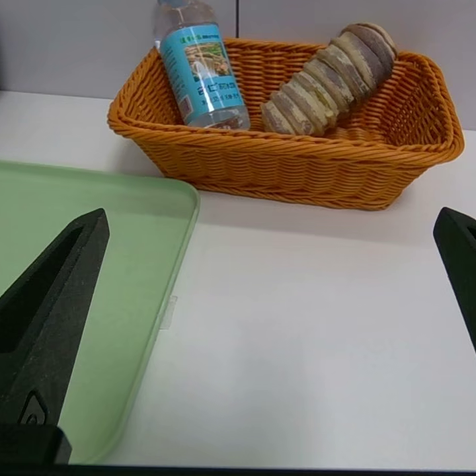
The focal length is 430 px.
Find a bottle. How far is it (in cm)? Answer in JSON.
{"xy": [190, 41], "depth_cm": 40.2}
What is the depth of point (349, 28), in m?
0.421
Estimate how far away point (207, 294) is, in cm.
34.2
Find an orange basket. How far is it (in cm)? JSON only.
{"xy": [348, 169], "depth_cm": 35.0}
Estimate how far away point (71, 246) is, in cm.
10.9
